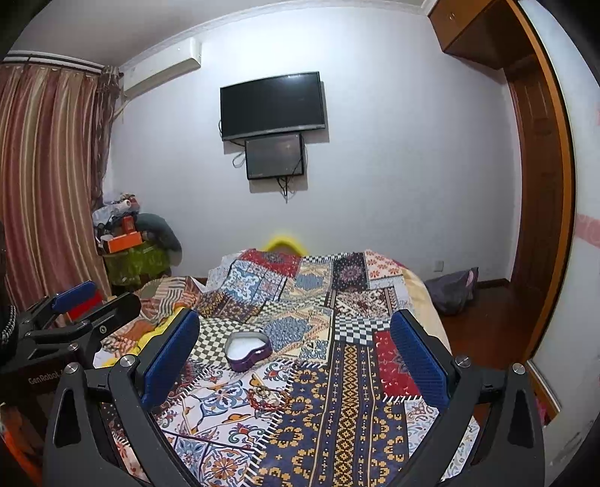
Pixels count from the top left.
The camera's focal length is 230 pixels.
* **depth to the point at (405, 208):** 1.50 meters
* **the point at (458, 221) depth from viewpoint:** 1.46 meters
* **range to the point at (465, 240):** 1.48 meters
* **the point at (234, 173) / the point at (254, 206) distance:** 0.29 meters
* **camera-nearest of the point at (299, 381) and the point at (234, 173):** the point at (299, 381)
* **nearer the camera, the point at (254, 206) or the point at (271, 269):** the point at (271, 269)
